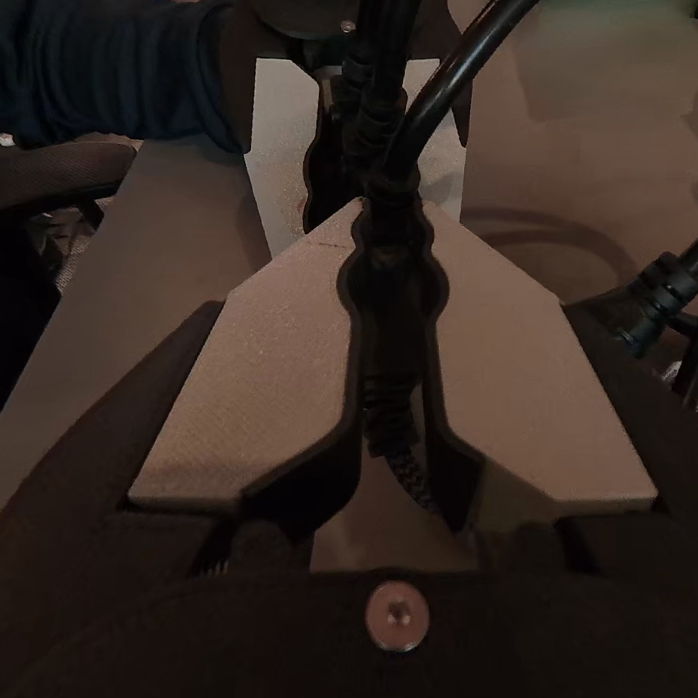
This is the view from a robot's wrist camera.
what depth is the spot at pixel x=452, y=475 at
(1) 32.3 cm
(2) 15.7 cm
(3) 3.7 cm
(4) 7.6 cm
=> (4) 7.6 cm
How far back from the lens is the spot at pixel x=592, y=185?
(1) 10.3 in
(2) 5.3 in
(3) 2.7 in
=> (1) 10.3 in
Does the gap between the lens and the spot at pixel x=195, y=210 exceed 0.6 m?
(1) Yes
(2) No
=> (2) No
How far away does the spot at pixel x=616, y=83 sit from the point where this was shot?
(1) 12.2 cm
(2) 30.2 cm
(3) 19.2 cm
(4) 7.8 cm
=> (2) 30.2 cm
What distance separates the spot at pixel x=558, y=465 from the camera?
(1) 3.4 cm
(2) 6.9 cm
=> (2) 6.9 cm
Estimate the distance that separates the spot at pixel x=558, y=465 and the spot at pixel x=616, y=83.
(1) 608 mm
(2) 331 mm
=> (2) 331 mm
